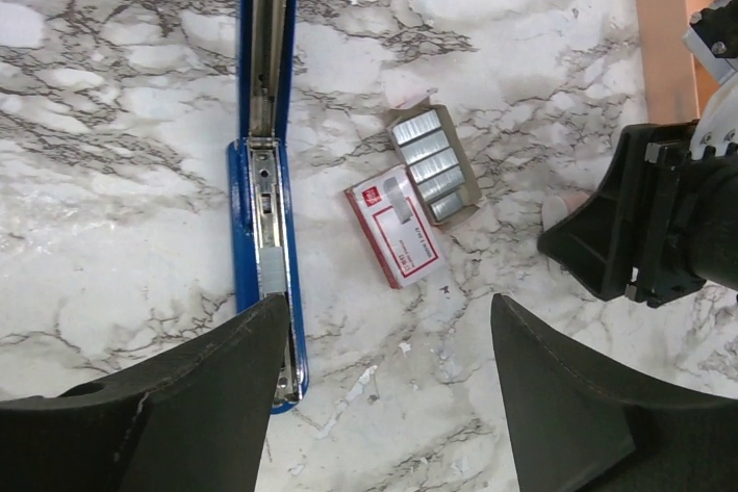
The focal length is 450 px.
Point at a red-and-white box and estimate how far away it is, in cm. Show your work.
Pixel: (382, 198)
Edges: (373, 178), (419, 279)
Size in the image = sqrt((419 - 373)**2 + (279 - 178)**2) = 111 px
Physical size ~ 6.7 cm
Distance = focal length * physical size / size in the image = 450 * 6.7 / 111 = 27.2 cm
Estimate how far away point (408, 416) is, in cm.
29.1
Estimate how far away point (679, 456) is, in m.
0.05
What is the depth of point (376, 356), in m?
0.28
